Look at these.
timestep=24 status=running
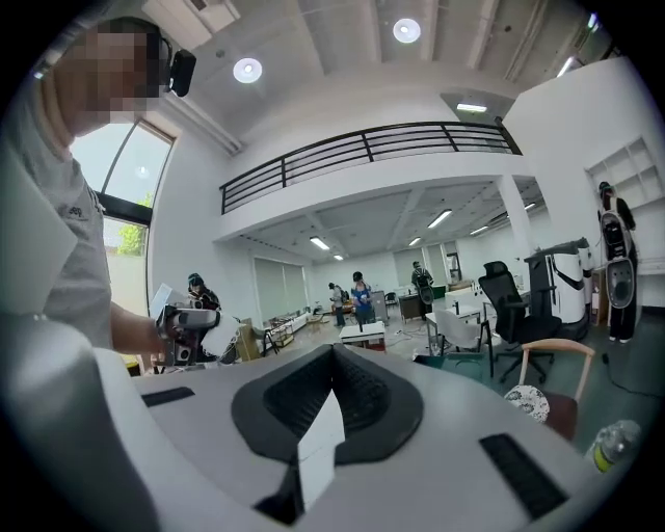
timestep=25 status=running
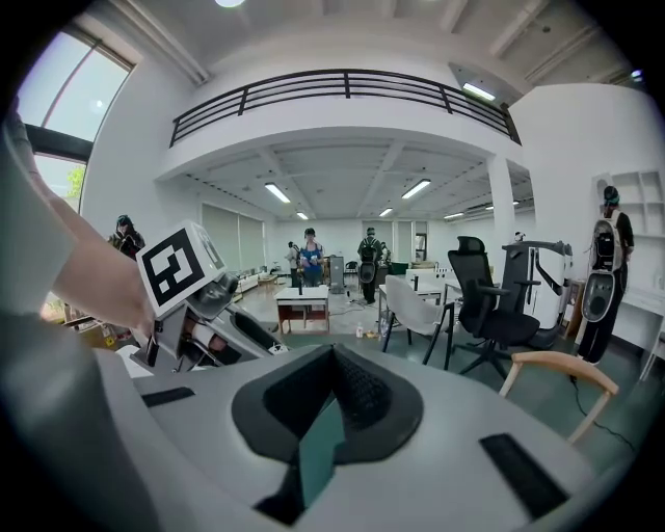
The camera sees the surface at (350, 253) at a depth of 5.1 m.
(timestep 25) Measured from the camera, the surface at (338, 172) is 2.9 m away.
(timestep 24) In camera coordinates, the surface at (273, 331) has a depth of 3.8 m.
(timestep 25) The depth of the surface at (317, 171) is 2.8 m.
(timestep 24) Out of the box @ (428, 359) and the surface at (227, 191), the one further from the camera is the surface at (227, 191).
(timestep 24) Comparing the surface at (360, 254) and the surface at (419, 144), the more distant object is the surface at (360, 254).
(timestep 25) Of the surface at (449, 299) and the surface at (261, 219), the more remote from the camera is the surface at (261, 219).
